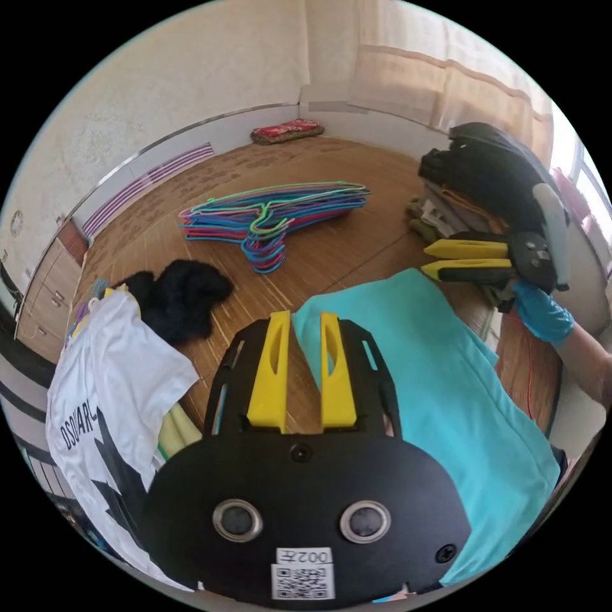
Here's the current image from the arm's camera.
Of the point at (202, 303) and the point at (208, 181), the more remote from the camera is the point at (208, 181).
distance from the point at (263, 182) to the point at (254, 365) is roughly 29.4 in
Comparing the point at (254, 365) with the point at (175, 323), the object at greater depth is the point at (175, 323).
distance from the point at (175, 323) to the point at (202, 303) is roughly 2.2 in
Of the pair the point at (220, 190) and the point at (359, 409), the one farther out is the point at (220, 190).
Looking through the camera, the point at (263, 182) is about 22.9 in away.
